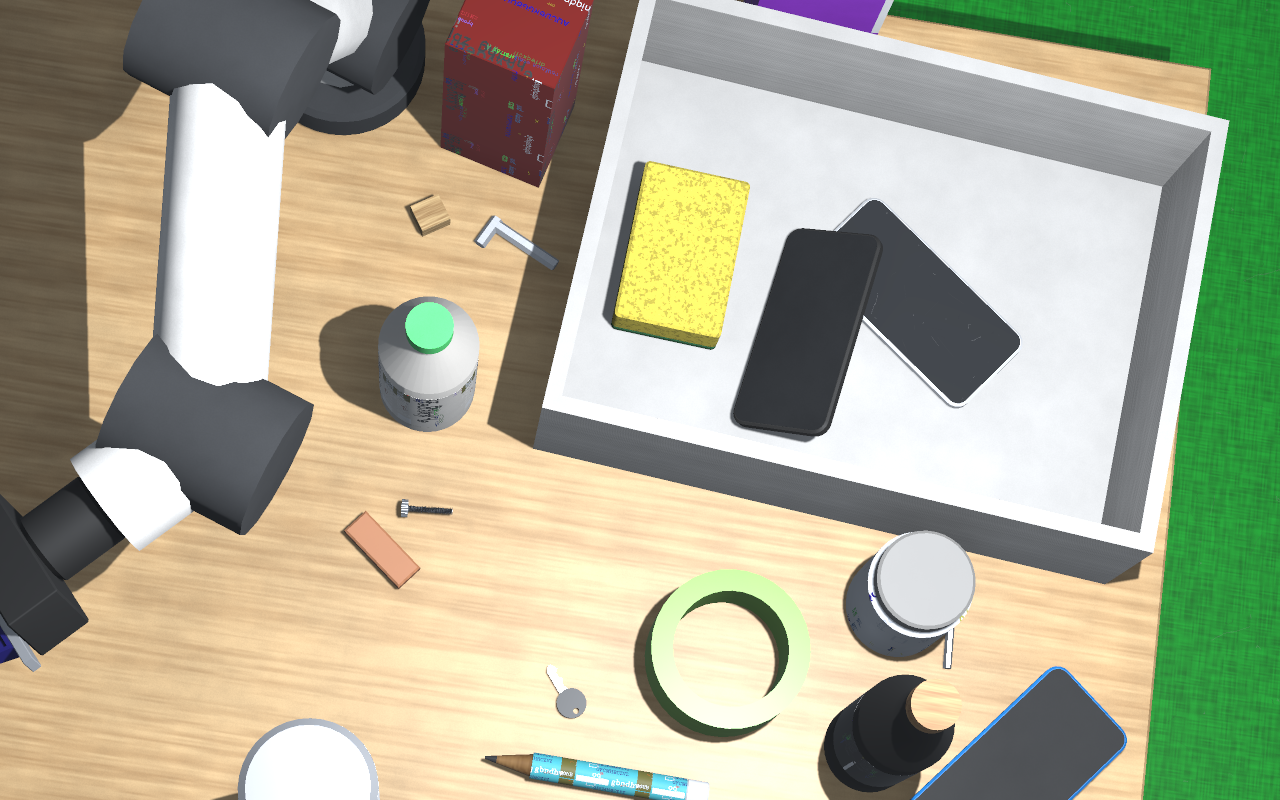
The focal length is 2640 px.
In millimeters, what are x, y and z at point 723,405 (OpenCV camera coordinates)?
(57, 4, 1802)

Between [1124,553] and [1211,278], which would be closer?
[1124,553]

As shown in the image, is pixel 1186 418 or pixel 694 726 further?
pixel 1186 418

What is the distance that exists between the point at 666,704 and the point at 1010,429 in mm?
309

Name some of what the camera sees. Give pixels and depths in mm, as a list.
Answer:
- bolt [422,509]: 1762 mm

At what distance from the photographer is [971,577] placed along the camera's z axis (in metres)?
1.68

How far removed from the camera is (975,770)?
5.751 ft

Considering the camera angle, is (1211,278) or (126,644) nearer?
(126,644)

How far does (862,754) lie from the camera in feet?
5.38

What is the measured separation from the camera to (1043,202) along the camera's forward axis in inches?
73.11

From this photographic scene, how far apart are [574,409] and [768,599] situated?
0.608 feet

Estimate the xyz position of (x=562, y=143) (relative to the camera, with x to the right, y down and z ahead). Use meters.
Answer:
(-0.054, -0.179, 1.839)

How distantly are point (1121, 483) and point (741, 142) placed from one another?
353 millimetres

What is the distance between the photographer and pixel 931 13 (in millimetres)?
2715

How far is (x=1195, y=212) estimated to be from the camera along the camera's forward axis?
1744mm

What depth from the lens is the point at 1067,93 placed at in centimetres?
175.2

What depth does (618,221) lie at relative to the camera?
182.6 cm

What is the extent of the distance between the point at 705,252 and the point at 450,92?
208mm
